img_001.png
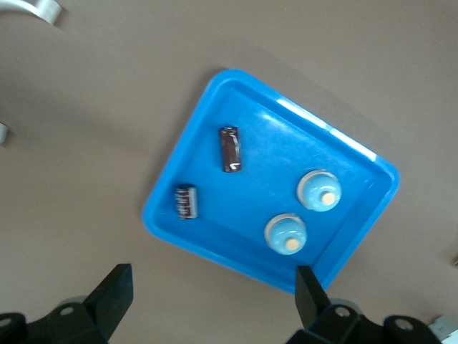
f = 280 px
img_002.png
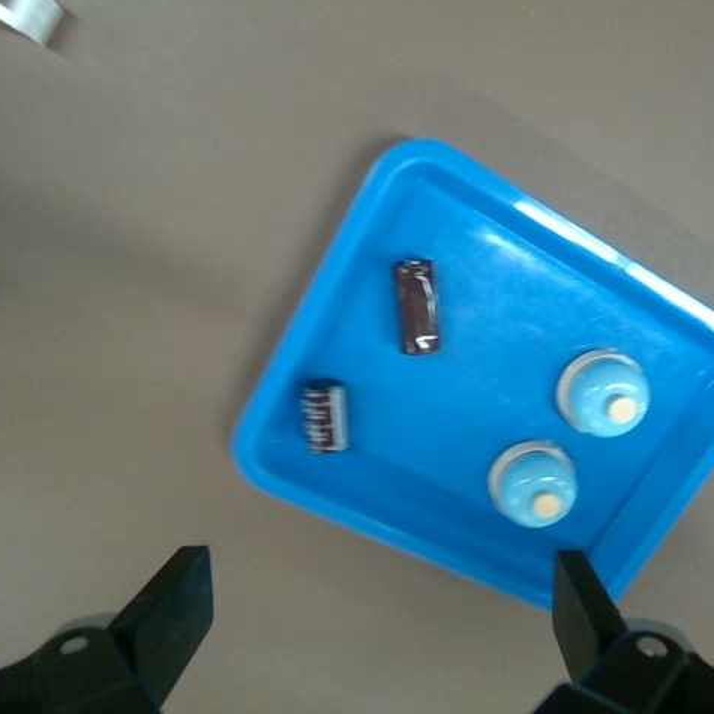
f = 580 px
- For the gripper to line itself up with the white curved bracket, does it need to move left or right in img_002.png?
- Left.
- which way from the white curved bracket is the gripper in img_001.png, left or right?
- Right.
